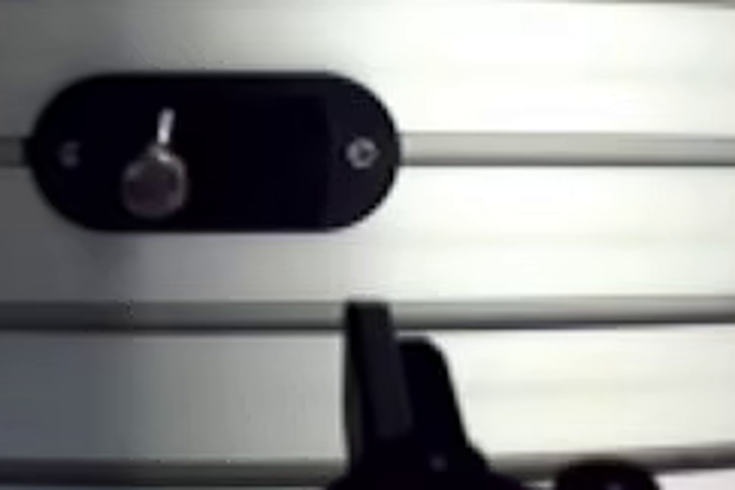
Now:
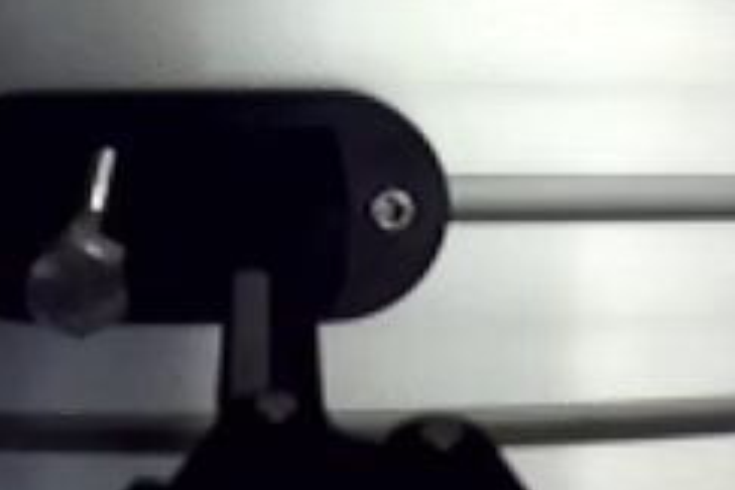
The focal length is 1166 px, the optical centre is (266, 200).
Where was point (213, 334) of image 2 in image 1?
[234, 240]
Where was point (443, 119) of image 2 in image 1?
[397, 93]
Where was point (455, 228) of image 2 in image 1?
[404, 169]
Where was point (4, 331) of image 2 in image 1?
[93, 240]
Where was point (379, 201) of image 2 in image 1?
[352, 147]
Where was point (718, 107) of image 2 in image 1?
[596, 85]
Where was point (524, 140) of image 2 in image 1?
[456, 108]
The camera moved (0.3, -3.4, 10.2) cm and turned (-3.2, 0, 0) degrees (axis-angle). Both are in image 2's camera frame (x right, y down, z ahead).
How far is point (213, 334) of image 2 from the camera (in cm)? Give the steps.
In image 1: (234, 240)
Lens distortion: small
Without the rotation = (234, 240) rotated by (3.2, 0, 0) degrees = (234, 175)
Disparity in y = 175 - 334 = -159 px
Pixels from centre = 175 - 200 = -25 px
Depth = (focal length · move down - pixels from centre · move ahead) / disparity = (1166 · (-3.4) - (-25) · 10.2) / (-159) = (-3964.4 - (-255)) / (-159) = -3709.4 / (-159) = 23.3 cm
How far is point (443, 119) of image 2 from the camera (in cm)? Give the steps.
In image 1: (397, 93)
Lens distortion: small
Without the rotation = (397, 93) rotated by (3.2, 0, 0) degrees = (398, 27)
Disparity in y = 27 - 119 = -92 px
Pixels from centre = 27 - 200 = -173 px
Depth = (focal length · move down - pixels from centre · move ahead) / disparity = (1166 · (-3.4) - (-173) · 10.2) / (-92) = (-3964.4 - (-1764.6)) / (-92) = -2199.8 / (-92) = 23.9 cm
